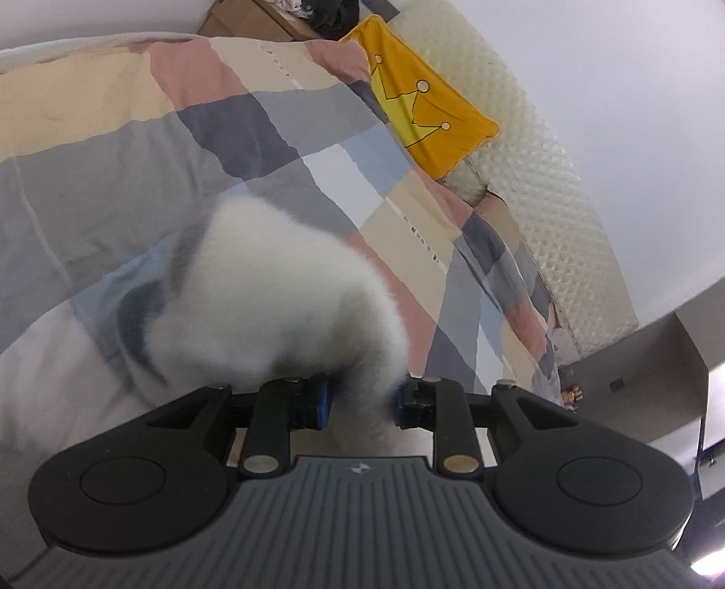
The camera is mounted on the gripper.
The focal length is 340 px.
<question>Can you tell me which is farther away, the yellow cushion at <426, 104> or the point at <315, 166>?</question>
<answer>yellow cushion at <426, 104></answer>
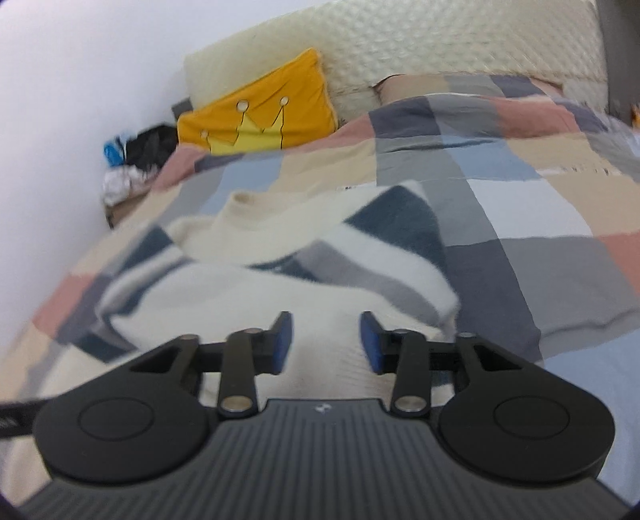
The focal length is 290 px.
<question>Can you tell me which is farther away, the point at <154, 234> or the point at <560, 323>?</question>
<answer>point at <154, 234></answer>
